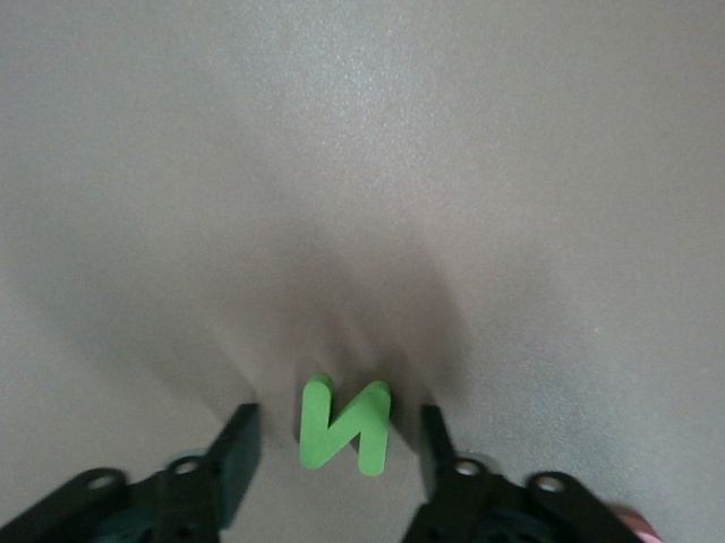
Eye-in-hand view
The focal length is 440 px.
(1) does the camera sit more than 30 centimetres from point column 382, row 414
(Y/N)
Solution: N.
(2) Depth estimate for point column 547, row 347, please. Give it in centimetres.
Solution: Approximately 14.8 centimetres.
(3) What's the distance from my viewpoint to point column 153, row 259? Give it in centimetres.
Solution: Approximately 15.0 centimetres.
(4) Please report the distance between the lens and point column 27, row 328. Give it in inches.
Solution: Approximately 6.2 inches.
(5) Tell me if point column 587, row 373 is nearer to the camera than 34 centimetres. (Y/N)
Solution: Y.
